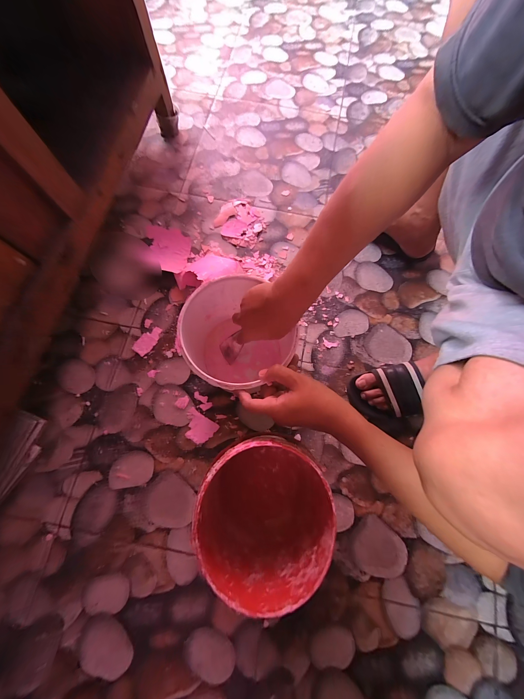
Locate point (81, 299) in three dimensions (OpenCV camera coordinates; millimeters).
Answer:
(-423, -117, 548)

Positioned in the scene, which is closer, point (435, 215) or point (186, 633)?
point (186, 633)

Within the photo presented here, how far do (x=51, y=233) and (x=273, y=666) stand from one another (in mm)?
816

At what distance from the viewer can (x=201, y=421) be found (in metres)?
0.49

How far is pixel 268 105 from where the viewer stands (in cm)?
73.9

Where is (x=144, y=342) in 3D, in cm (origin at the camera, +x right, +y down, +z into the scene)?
(-26.5, -1.6, 52.7)

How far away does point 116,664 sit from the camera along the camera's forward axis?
1.263ft

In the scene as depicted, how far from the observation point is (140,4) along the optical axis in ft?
1.70

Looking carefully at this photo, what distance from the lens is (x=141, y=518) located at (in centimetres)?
44.0

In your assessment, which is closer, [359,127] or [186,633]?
[186,633]

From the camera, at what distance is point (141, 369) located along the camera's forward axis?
514 millimetres

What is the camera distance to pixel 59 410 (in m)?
0.49

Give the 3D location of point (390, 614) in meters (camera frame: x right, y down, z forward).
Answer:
(0.228, 0.470, 0.414)

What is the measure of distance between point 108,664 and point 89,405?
430mm

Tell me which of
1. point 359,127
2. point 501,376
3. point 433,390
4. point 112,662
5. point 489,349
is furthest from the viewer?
point 359,127

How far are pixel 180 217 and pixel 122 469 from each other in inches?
24.01

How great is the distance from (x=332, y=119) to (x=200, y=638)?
1.31 m

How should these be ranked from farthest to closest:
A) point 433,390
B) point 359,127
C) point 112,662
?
point 359,127 > point 112,662 > point 433,390

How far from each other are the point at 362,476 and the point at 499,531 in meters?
0.37

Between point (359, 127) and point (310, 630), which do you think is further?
point (359, 127)

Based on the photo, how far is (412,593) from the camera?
42.5 cm

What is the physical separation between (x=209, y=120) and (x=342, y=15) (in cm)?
74.5

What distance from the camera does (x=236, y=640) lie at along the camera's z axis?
0.40 meters
